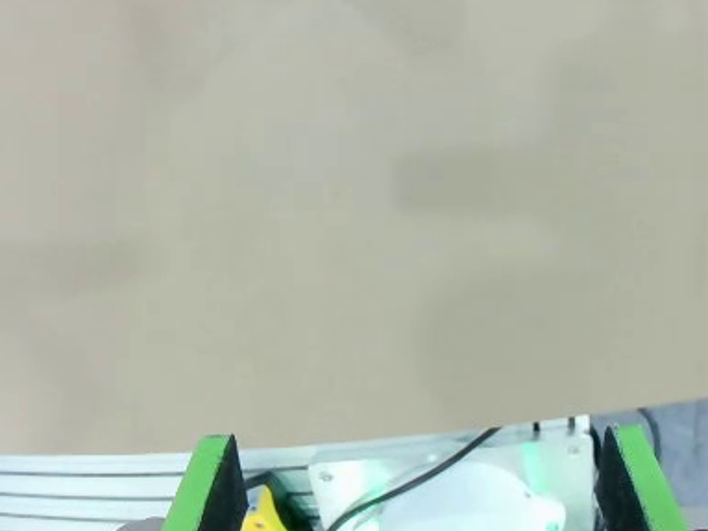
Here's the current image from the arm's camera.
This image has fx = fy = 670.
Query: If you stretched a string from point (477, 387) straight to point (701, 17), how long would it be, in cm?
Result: About 22.9 cm.
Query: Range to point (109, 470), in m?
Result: About 0.598 m.
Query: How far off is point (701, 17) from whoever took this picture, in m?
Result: About 0.276 m.
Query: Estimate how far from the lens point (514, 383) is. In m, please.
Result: About 0.362 m.
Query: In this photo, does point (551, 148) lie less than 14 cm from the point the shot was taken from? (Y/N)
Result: N.
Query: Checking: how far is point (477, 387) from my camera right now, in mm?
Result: About 365 mm.
